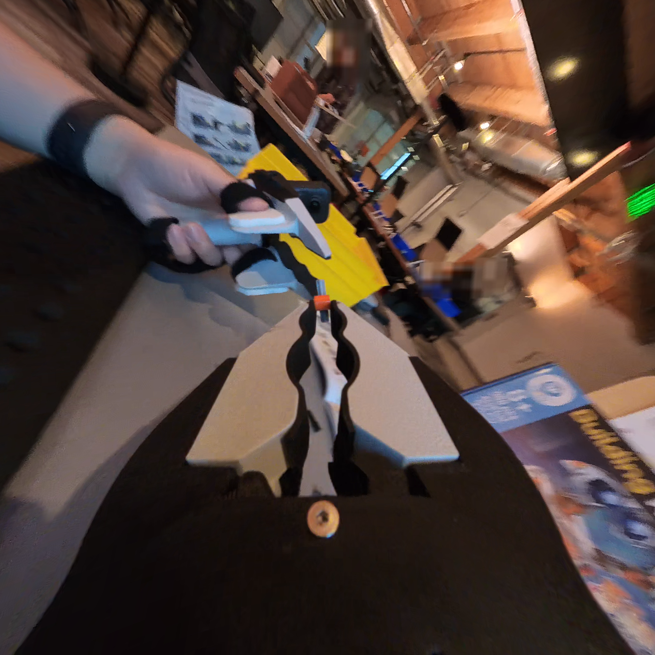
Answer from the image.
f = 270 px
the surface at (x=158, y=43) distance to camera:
361.5 centimeters
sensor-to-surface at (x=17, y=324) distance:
13.7 centimeters
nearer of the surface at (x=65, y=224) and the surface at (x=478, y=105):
the surface at (x=65, y=224)
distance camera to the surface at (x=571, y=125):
257.0 centimeters
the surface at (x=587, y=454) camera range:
30.8 centimeters
